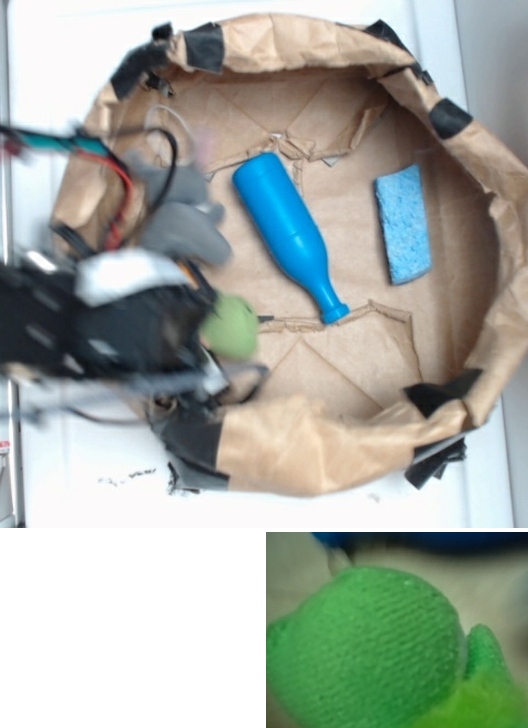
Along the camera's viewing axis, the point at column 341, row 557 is 12.6 cm out.
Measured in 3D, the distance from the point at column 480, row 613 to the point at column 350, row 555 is 6.3 cm.
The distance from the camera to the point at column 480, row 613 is 10.6 cm.
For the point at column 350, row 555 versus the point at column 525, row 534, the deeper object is the point at column 350, row 555.
